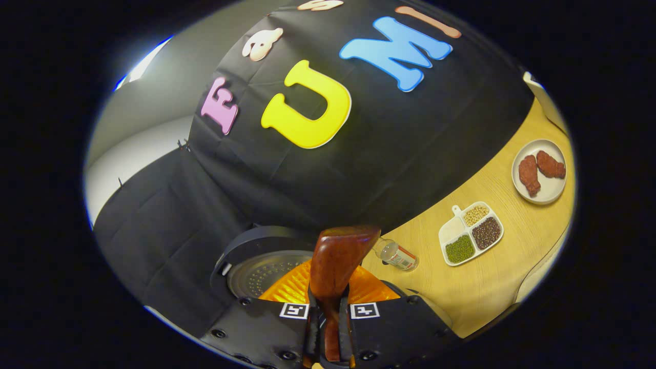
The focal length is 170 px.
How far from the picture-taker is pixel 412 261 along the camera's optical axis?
0.350 m

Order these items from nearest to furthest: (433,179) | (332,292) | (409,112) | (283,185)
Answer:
1. (332,292)
2. (409,112)
3. (433,179)
4. (283,185)

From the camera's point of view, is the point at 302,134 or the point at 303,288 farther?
the point at 302,134

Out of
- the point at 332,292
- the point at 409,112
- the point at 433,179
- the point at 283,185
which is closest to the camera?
the point at 332,292

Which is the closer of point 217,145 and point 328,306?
point 328,306

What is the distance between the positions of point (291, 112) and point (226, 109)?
1.247 ft

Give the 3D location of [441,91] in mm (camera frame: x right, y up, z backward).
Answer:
(347, 340, -333)

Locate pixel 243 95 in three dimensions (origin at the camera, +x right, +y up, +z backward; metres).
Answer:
(-0.378, 0.463, -0.533)

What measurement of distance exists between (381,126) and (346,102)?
136 mm

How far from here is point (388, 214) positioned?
59.9 centimetres

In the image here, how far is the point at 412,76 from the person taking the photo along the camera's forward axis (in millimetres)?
340

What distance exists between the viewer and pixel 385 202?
0.582m

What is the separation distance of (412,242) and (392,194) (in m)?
0.206

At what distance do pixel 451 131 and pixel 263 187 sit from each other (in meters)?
0.753

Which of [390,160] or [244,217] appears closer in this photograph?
[390,160]

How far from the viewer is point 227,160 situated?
664 millimetres

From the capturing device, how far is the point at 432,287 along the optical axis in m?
0.259

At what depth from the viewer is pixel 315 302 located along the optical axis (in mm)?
70

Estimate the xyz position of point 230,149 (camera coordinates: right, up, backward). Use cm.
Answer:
(-46.4, 20.2, -64.3)

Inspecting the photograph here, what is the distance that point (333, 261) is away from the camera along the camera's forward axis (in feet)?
0.238

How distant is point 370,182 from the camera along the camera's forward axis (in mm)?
559

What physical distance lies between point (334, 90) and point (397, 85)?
20.1 centimetres

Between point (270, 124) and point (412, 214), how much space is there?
0.670m
